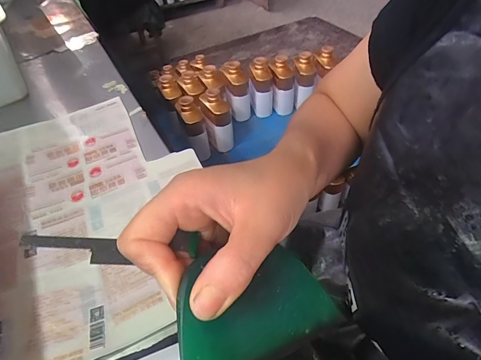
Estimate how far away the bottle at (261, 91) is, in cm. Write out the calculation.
Opposite edges: (260, 56), (262, 118)
True size ≈ 20.5 cm
Size in the image = √((262 - 260)² + (118 - 56)²) = 62 px
Focal length ≈ 320 px
Depth = focal length × true size / size in the image = 320 × 20.5 / 62 = 105.8 cm
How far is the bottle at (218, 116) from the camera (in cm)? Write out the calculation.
Opposite edges: (209, 89), (226, 152)
True size ≈ 19.7 cm
Size in the image = √((226 - 209)² + (152 - 89)²) = 65 px
Depth = focal length × true size / size in the image = 320 × 19.7 / 65 = 97.0 cm
